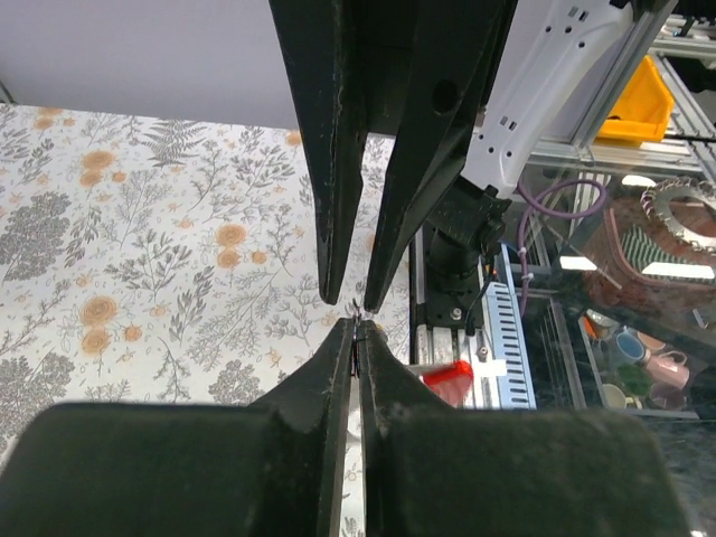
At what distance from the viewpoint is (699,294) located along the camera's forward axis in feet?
1.926

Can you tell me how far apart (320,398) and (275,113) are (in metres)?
0.752

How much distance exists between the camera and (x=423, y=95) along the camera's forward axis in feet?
0.396

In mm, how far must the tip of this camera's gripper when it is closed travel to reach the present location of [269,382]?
348

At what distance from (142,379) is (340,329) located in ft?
1.341

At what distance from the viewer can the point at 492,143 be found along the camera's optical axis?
0.436 m

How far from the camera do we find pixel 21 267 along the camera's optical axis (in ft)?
1.749

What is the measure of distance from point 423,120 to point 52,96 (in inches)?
34.89

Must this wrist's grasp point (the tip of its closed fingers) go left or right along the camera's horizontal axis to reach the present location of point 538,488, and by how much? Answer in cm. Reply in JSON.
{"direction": "right", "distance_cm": 1.7}

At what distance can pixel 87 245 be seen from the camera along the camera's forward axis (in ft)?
1.839

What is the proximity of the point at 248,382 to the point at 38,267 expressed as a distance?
12.36 inches

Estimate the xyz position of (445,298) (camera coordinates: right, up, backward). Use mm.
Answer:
(105, -29, -540)

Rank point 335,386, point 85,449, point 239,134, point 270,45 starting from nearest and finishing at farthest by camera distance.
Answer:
point 85,449, point 335,386, point 270,45, point 239,134

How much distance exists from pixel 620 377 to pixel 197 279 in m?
0.522

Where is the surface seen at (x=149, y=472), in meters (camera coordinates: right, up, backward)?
(-0.016, -0.015, -0.032)

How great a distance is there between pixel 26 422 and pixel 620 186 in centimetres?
86.6

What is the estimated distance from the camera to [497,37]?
0.446 ft

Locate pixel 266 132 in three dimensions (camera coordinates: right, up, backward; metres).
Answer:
(-0.157, 0.237, -0.725)

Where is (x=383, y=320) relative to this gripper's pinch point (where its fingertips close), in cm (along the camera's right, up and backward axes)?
(3.1, -3.7, -37.7)

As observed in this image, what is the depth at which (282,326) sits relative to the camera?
0.511 meters

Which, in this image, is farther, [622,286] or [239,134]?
[239,134]

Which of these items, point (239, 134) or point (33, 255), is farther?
point (239, 134)

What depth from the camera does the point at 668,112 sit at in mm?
751

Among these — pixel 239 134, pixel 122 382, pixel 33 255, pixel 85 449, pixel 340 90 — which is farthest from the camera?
pixel 239 134

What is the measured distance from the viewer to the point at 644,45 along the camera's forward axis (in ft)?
2.042

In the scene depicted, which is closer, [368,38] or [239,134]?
[368,38]

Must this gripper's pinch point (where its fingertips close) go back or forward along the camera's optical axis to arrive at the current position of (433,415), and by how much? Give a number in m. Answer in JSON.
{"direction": "back", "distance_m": 0.115}
